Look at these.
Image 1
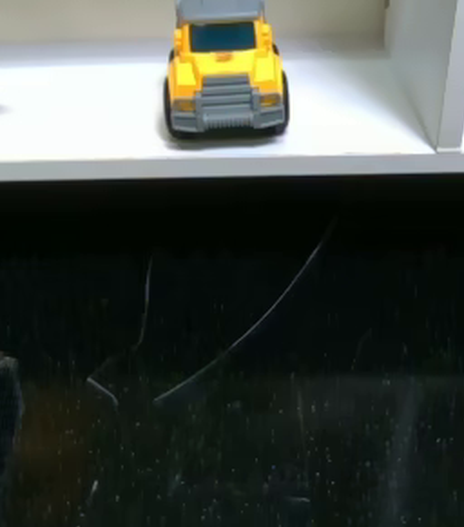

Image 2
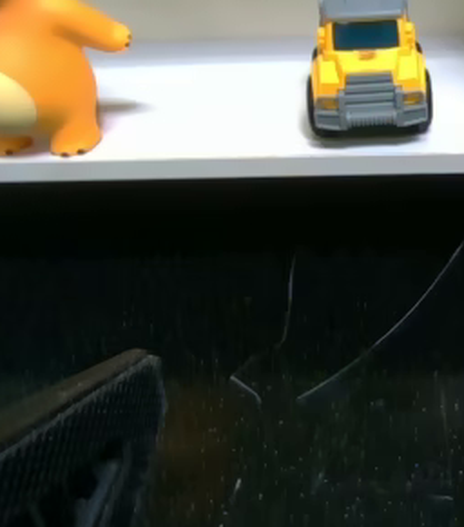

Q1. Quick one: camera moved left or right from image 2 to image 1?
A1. Right.

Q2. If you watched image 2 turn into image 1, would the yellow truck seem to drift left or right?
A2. Left.

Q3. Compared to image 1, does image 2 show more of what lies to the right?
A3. No.

